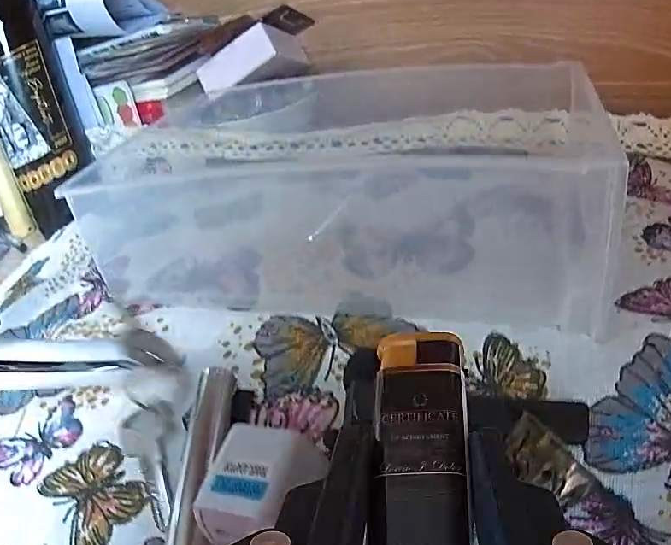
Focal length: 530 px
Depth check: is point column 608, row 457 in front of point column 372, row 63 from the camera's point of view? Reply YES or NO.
YES.
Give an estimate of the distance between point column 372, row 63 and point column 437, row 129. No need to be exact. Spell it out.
Twelve centimetres.
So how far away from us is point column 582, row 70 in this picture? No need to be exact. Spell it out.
Twenty-five centimetres.
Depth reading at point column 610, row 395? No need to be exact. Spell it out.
Sixteen centimetres.
